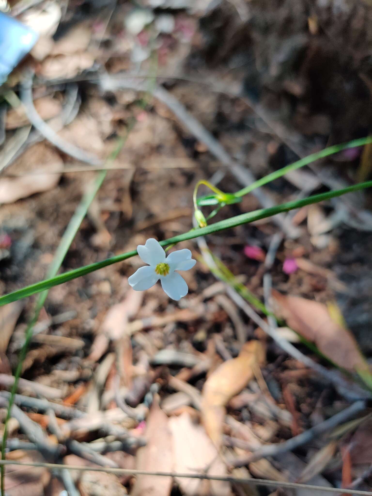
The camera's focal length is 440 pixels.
Between the thin brown stick at [201, 137] and the white petal at [143, 278], which is at greater depth?
A: the thin brown stick B: the white petal

A

How far from the camera would you say the five-petaled white flower at [162, 269] is?
A: 3.0 centimeters B: 5.6 centimeters C: 10.5 centimeters D: 19.5 centimeters

C

What gripper opening do I need for the thin brown stick at [201, 137] in cm?

0.5 centimeters

will need to grip the five-petaled white flower at [162, 269], how wide is it
A: 4.6 centimeters B: 8.9 centimeters C: 2.4 centimeters D: 1.2 centimeters

D

